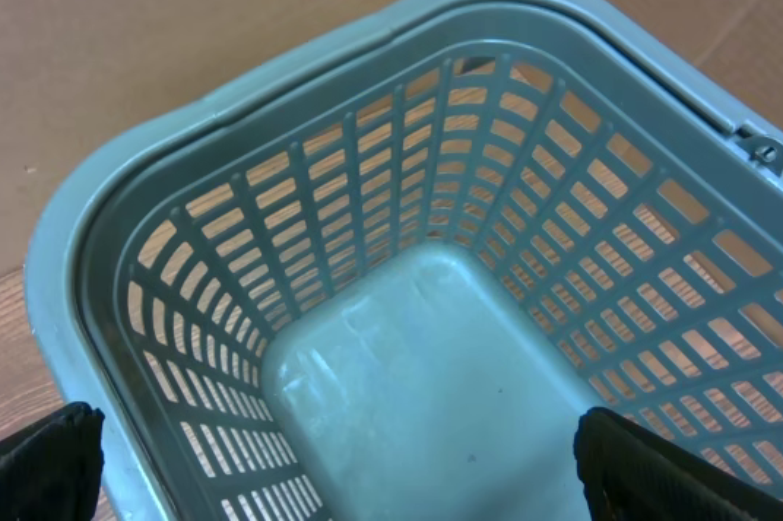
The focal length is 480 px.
For the fingertips to be even with the grey basket at (487, 133), the arm must advance 24.2 centimetres.
Compared with the fingertips, the grey basket at (487, 133) sits off to the side by 8.7 centimetres right.
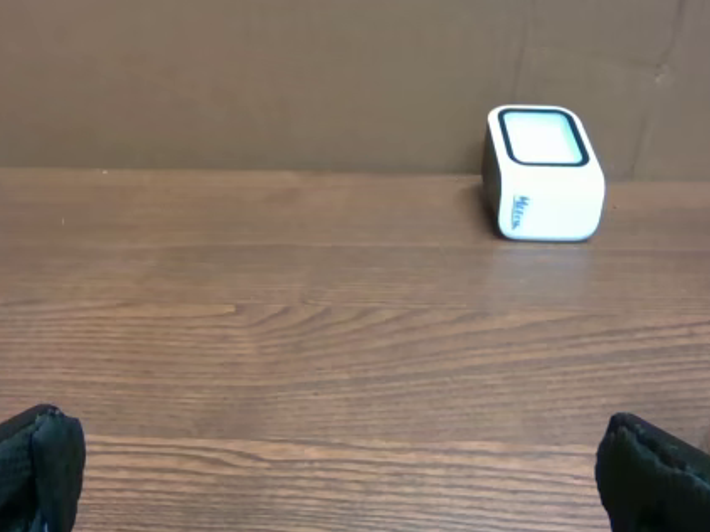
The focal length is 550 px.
For the fingertips to be even with the white barcode scanner at (542, 175), the arm must advance 37.9 centimetres.
Compared with the fingertips, the white barcode scanner at (542, 175) sits off to the side by 18.1 centimetres right.
